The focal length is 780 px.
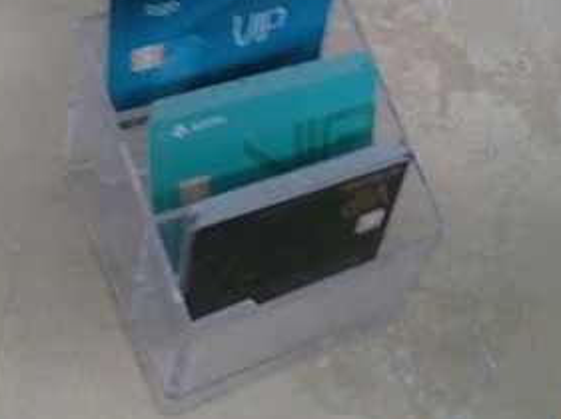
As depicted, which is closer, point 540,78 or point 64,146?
point 64,146

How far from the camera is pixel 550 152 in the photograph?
1.251ft

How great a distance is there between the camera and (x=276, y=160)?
266mm

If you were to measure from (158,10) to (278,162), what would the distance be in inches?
2.58

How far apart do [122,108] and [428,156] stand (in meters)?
0.152

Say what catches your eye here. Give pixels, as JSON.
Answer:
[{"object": "clear stand", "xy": [214, 360]}]

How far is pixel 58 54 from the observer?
0.981 feet

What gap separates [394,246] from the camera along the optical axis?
1.051ft

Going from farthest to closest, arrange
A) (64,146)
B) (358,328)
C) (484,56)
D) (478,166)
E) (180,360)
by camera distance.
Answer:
(484,56) → (478,166) → (358,328) → (64,146) → (180,360)

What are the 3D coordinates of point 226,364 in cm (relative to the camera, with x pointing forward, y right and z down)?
(26.4, -1.9, 5.1)

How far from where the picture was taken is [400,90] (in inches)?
14.25

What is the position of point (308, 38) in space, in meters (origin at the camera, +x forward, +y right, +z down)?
(0.287, 0.010, -0.063)

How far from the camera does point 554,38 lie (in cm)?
41.8

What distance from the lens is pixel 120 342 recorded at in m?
0.262

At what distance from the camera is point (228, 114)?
247 mm

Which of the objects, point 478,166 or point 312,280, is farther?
point 478,166

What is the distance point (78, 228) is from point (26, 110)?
0.051 m

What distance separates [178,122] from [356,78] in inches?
2.77
